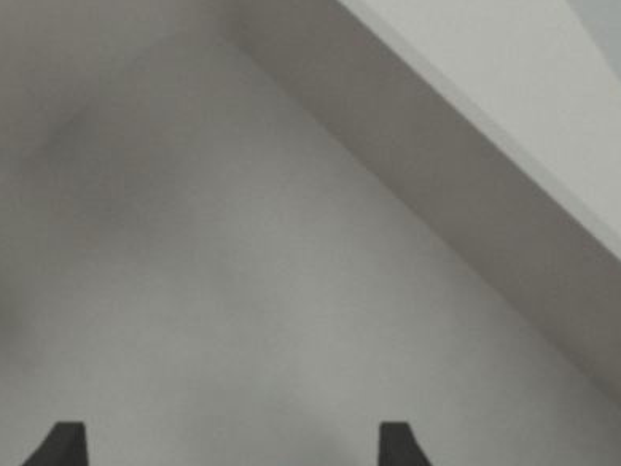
**what's the real distance the bin seen at (223, 298) to the spot at pixel (246, 341)
Roughly is fine.**
14 mm

**In this picture, how far from the camera is the bin seen at (223, 298)?
[A] 157 mm
[B] 332 mm
[C] 74 mm**
[A] 157 mm

**How far into the scene is the spot at pixel (101, 26), counting from the camera?
[A] 302 mm
[B] 142 mm**
[B] 142 mm

**Can you tell how far the spot at pixel (246, 341) is from the camera?
[A] 333 mm
[B] 1522 mm
[C] 712 mm
[D] 156 mm**
[D] 156 mm

**So how far away from us is the spot at pixel (475, 298) in this picture?
[A] 323 mm
[B] 162 mm**
[B] 162 mm

**Identify the one closer to the camera: the spot at pixel (523, 423) or the spot at pixel (37, 58).
[A] the spot at pixel (523, 423)
[B] the spot at pixel (37, 58)**
[B] the spot at pixel (37, 58)

